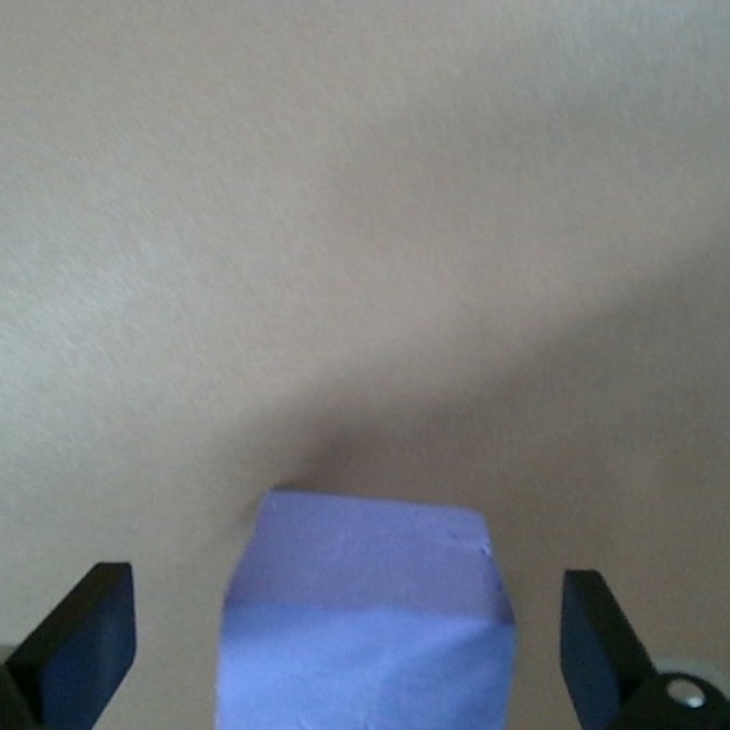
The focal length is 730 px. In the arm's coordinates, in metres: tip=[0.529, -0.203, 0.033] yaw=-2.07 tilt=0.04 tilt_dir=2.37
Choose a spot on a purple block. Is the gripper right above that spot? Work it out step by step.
Purple block: at (365, 663)
Going straight down, the gripper lands at: (348, 607)
Gap right in the picture ≈ 0.005 m
Gap up in the picture ≈ -0.002 m
Picture right, in the arm's axes = (cos(yaw), sin(yaw)) = (cos(-2.07), sin(-2.07)) = (-0.479, -0.878)
Picture up, in the arm's axes = (-sin(yaw), cos(yaw)) = (0.878, -0.479)
Move = gap right * picture right + gap up * picture up = 0.005 * (-0.479, -0.878) + (-0.002) * (0.878, -0.479) = (-0.004, -0.003) m
New position = tip + move = (0.529, -0.203) + (-0.004, -0.003) = (0.525, -0.206) m
Length of the move = sqrt((-0.004)^2 + (-0.003)^2) = 0.005 m
Lined up (within 0.02 m)? 0.005 < 0.02, so yes
